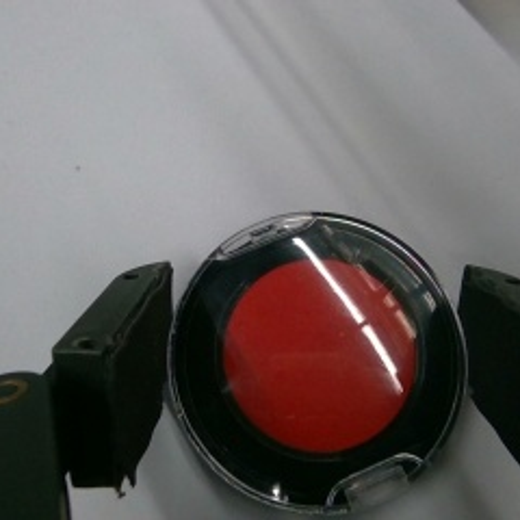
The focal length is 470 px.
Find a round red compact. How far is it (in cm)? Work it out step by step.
Location: (317, 354)
Endpoints: (184, 297), (450, 429)
Size in the image = sqrt((450 - 184)^2 + (429 - 297)^2) = 297 px
Actual size: about 5.1 cm
Distance from the camera = focal length * actual size / size in the image = 470 * 5.1 / 297 = 8.1 cm
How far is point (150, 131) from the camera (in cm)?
12.4
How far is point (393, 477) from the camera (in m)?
0.077
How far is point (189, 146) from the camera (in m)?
0.123
